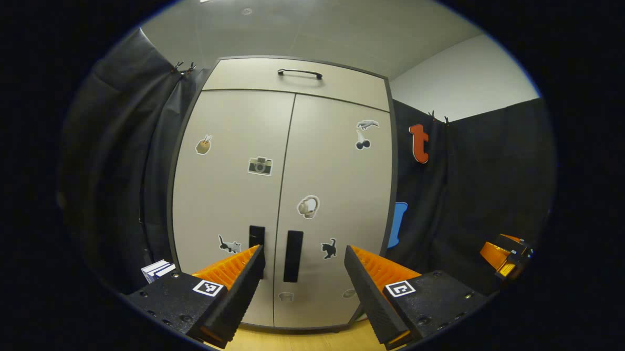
depth at the dark vertical handle at x=292, y=256 (millimetres)	311
depth reading for the spot at x=330, y=167 (millimetres)	342
deeper of the spot at x=389, y=187 and the spot at x=218, y=164	spot at x=389, y=187
spatial distance the dark vertical handle at x=292, y=256 to the spot at x=343, y=104 (millimetres)	401
the spot at x=283, y=179 z distance from camera (millimetres)	326
straight-line distance the spot at x=366, y=236 to the spot at x=389, y=187 (millimetres)	139
the spot at x=325, y=105 distance to camera (millimetres)	353
